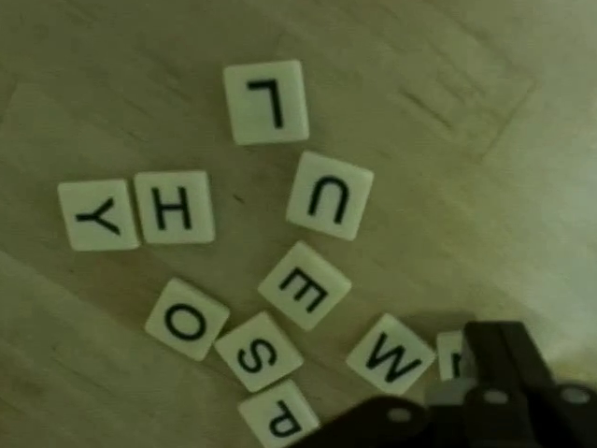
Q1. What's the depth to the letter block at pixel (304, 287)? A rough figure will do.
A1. It's 18 cm away.

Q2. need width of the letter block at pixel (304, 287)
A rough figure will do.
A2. Something like 2 cm.

